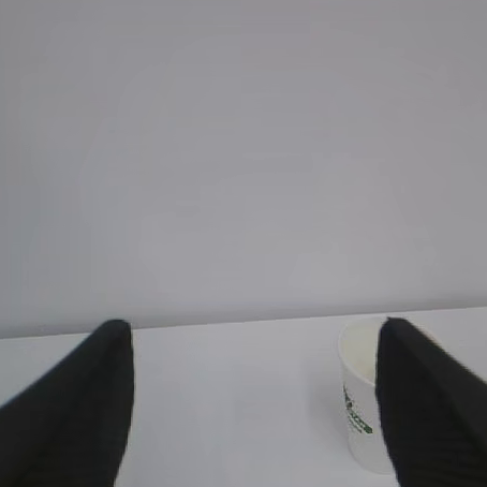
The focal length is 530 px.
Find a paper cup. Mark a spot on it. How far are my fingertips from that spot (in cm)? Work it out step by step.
Where the fingertips would meet: at (254, 358), depth ≈ 12.0 cm
Paper cup: at (364, 409), depth ≈ 41.8 cm
Forward = object depth − fingertip depth = 41.8 − 12.0 = 29.8 cm
Right of the fingertips ≈ 9.2 cm
Down from the fingertips ≈ 11.8 cm
Straight-line distance = √(forward² + right² + down²) = √(29.8² + 9.2² + 11.8²) = 33.3 cm
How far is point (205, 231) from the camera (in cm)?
59.2
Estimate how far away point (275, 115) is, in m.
0.523
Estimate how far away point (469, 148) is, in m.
0.549
